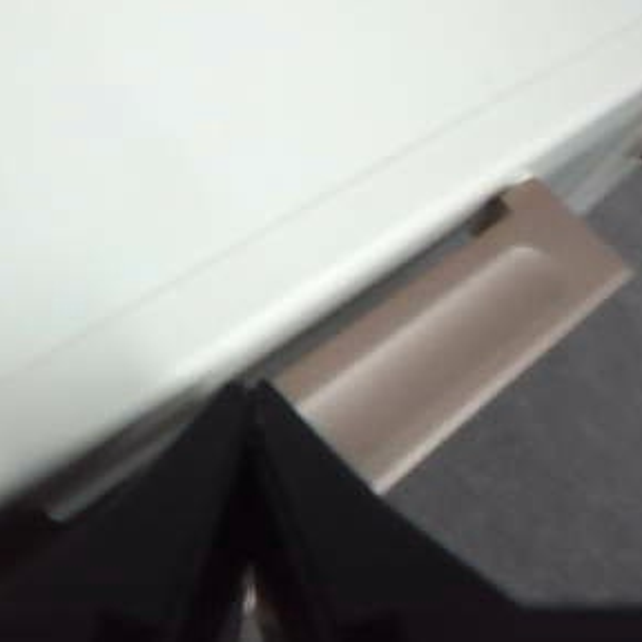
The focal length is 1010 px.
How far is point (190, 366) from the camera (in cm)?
13.5
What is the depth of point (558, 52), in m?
0.190
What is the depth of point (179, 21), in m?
0.168
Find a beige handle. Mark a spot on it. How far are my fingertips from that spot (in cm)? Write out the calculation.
Where the fingertips would meet: at (254, 454), depth ≈ 12.3 cm
Beige handle: at (462, 326), depth ≈ 16.7 cm
Ahead = object depth − fingertip depth = 16.7 − 12.3 = 4.4 cm
Right of the fingertips ≈ 3.5 cm
Down from the fingertips ≈ -1.1 cm
Distance = √(ahead² + right² + down²) = √(4.4² + 3.5² + (-1.1)²) = 5.7 cm
